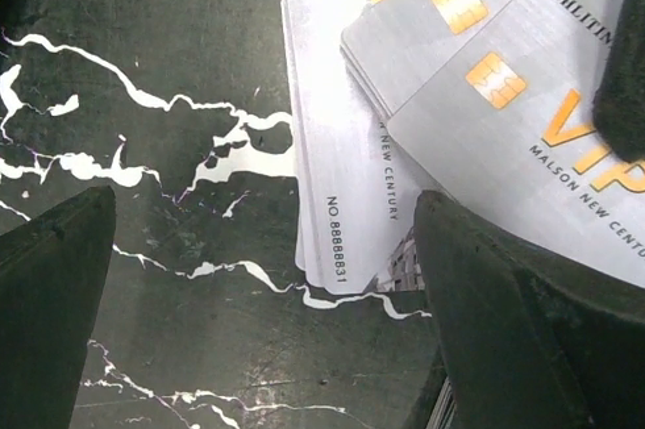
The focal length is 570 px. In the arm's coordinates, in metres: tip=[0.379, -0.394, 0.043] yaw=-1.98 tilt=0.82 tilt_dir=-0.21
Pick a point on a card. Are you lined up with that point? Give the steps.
Card: at (410, 32)
Where the gripper would land if lowered straight down: (276, 189)
Gap right in the image ≈ 0.037 m
Gap up in the image ≈ 0.043 m
Image right, in the arm's axes = (cos(yaw), sin(yaw)) = (cos(-1.98), sin(-1.98)) = (-0.398, -0.917)
Image up, in the arm's axes = (-sin(yaw), cos(yaw)) = (0.917, -0.398)
Move = gap right × image right + gap up × image up = 0.037 × (-0.398, -0.917) + 0.043 × (0.917, -0.398) = (0.025, -0.051) m
New position = tip + move = (0.379, -0.394) + (0.025, -0.051) = (0.404, -0.445) m
Distance to move = √(0.025² + (-0.051)²) = 0.057 m
Lined up (within 0.02 m)? 0.057 ≥ 0.02, so no
